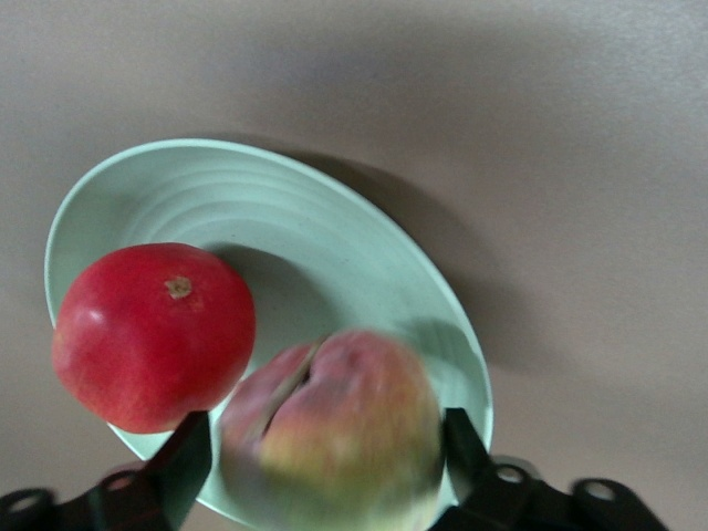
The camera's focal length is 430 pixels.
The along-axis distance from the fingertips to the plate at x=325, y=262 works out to 27 mm.
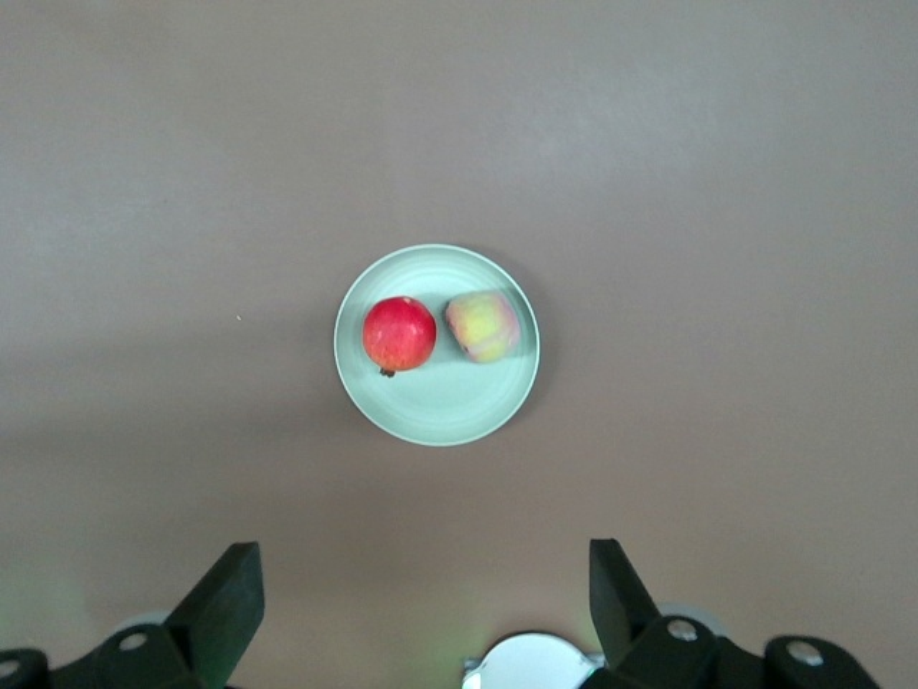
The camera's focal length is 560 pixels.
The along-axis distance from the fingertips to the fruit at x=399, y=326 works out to 398 mm.
